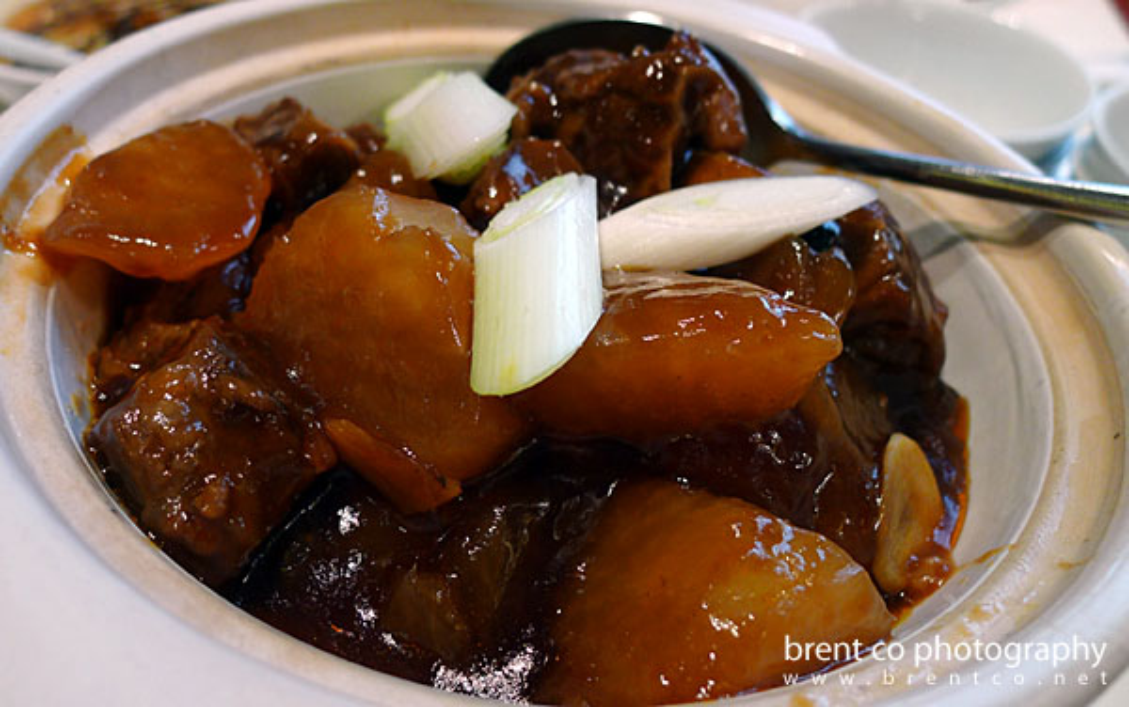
> Estimate the green onion piece at [723, 220]'s real width, not how big it looks in the image. (Unit: cm)
~1.4 centimetres
> Estimate the stewed beef chunk at [211, 452]'s real width, not how big it looks in the image. (Unit: cm)
~4.1 centimetres
> In the real world, how long is the green onion piece at [723, 220] in cm?
~5.0 centimetres
> The stewed beef chunk at [211, 452] is how far from the camera in cm?
~18.0 centimetres
